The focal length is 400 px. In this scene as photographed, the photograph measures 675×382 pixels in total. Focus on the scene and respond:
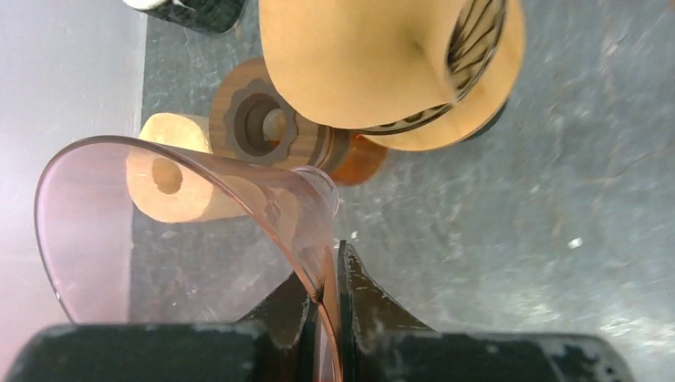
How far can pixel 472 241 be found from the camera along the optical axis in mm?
366

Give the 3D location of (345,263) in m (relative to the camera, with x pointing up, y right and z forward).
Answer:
(-0.021, 0.002, 0.111)

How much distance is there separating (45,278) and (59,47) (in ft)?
0.93

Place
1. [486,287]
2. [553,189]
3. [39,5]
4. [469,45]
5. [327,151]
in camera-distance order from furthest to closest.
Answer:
[39,5] → [486,287] → [553,189] → [327,151] → [469,45]

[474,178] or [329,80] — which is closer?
[329,80]

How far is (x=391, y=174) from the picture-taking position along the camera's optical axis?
39.8 centimetres

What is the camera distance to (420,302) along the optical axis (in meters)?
0.39

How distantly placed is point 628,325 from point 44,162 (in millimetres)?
624

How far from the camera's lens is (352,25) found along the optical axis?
0.697ft

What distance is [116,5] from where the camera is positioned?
1.687 feet

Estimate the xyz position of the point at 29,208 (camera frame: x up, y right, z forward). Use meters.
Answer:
(-0.021, -0.365, 0.460)

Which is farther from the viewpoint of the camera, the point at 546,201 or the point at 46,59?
the point at 46,59

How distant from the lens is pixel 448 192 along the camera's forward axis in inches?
14.72

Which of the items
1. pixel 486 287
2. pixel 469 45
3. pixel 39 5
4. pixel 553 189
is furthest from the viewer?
pixel 39 5

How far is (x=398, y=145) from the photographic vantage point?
0.25m

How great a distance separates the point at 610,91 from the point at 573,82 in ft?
0.09

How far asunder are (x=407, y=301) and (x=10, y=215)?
455mm

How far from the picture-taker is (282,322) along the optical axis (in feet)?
0.24

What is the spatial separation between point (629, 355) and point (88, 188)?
399 mm

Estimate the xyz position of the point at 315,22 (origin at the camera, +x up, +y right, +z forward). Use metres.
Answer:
(0.087, -0.012, 0.205)

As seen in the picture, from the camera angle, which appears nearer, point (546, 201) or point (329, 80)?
point (329, 80)

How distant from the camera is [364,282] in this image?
0.319 feet

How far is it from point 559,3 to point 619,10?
0.143 feet
